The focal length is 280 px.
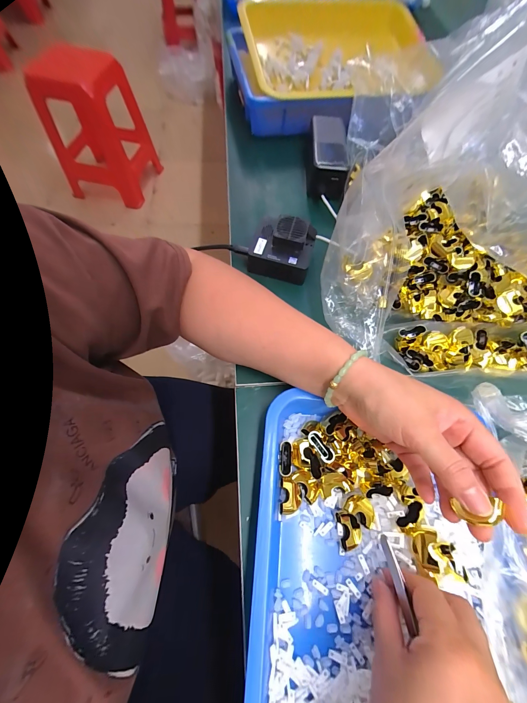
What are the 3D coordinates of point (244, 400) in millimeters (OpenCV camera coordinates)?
(-20, 54, 300)

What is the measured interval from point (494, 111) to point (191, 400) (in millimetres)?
586

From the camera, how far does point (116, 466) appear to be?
0.237 metres

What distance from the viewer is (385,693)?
15.8 cm

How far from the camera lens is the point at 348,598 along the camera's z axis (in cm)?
22.9

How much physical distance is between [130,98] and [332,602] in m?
1.778

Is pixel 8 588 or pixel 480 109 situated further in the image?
pixel 480 109

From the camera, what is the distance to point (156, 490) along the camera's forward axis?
10.70 inches

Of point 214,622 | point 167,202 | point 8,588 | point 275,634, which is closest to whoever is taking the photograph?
point 8,588

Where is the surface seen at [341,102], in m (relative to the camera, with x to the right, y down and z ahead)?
(0.126, -0.401, 0.445)

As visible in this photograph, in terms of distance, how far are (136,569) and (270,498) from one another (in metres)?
0.125

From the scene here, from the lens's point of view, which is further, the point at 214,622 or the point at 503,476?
the point at 214,622

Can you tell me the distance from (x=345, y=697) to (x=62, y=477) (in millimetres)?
257

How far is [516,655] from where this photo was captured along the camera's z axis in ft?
0.689

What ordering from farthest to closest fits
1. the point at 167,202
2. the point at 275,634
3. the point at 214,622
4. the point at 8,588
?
the point at 167,202, the point at 214,622, the point at 275,634, the point at 8,588

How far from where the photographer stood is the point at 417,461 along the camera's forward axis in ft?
0.774

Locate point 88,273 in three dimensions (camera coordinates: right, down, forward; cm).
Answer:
(-13.1, -5.8, 20.6)

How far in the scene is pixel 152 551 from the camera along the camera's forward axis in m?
0.250

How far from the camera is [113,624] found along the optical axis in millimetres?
212

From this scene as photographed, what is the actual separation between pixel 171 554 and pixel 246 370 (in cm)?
41.9

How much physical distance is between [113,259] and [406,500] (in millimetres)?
330

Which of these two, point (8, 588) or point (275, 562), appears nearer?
point (8, 588)

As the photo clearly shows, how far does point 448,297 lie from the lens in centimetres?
31.5
